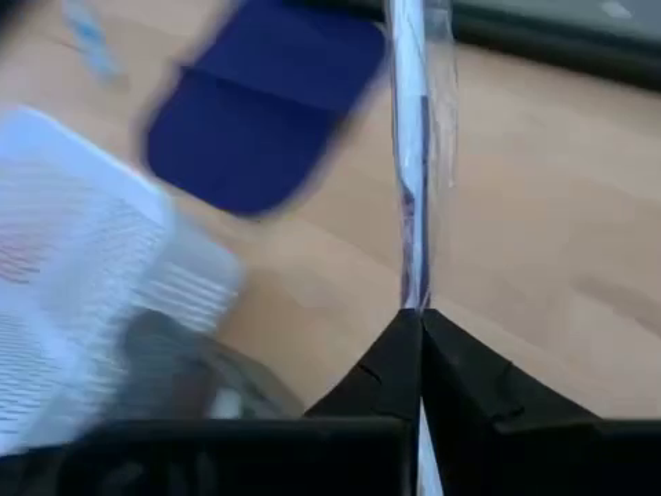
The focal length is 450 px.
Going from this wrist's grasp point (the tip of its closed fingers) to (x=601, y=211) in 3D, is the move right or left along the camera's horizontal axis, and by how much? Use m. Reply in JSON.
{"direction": "right", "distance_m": 0.121}

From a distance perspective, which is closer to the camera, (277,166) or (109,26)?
(277,166)

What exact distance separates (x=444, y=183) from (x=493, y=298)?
7.7cm

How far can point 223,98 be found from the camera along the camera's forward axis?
1.214 feet

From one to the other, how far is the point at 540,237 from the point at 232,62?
291 mm

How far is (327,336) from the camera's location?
0.850ft

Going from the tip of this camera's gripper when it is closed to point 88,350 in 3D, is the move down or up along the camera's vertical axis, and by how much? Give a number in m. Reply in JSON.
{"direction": "down", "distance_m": 0.028}

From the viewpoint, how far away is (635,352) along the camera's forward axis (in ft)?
0.62

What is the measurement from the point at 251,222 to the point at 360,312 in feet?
0.35

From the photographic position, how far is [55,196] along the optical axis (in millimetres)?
355

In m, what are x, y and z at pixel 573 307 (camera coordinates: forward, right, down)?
(0.209, 0.120, 0.030)

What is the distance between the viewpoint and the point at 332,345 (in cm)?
25.6

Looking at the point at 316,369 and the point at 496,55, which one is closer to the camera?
the point at 316,369

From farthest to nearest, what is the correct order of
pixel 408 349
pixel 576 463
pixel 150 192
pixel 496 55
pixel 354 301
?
pixel 496 55 > pixel 354 301 > pixel 150 192 > pixel 408 349 > pixel 576 463

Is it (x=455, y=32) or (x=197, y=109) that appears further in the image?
(x=197, y=109)

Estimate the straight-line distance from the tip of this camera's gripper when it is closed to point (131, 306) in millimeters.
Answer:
159

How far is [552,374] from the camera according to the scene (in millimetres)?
202

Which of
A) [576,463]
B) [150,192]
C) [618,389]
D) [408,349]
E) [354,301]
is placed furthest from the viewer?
[354,301]

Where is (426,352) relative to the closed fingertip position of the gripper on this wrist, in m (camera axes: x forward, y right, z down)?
(-0.026, -0.003, 0.001)

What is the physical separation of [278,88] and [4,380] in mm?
258

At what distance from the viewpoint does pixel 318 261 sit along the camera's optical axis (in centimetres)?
28.1

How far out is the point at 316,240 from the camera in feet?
0.94

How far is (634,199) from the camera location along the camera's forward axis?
0.704 ft

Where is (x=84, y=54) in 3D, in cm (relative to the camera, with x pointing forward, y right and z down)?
(49.9, -26.2, -20.7)

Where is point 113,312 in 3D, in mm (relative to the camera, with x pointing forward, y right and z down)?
(216, -100, 30)

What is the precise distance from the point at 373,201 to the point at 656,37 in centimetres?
18.2

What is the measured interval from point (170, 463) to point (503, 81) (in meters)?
0.29
